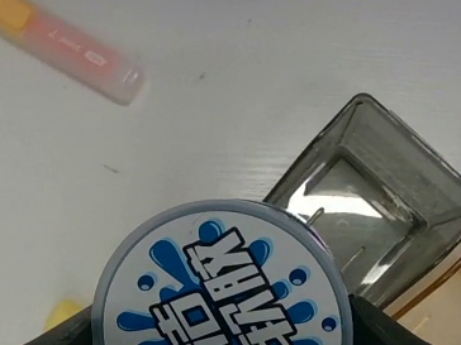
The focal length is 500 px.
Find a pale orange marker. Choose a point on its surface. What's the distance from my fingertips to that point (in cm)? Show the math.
Where the fingertips would meet: at (230, 309), depth ≈ 14.9 cm
Pale orange marker: at (13, 17), depth ≈ 29.1 cm
Ahead = object depth − fingertip depth = 29.1 − 14.9 = 14.2 cm
Right of the fingertips ≈ -13.3 cm
Down from the fingertips ≈ -15.3 cm
Distance = √(ahead² + right² + down²) = √(14.2² + (-13.3)² + (-15.3)²) = 24.8 cm
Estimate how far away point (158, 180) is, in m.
0.293
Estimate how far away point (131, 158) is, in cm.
29.4
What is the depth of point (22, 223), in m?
0.290
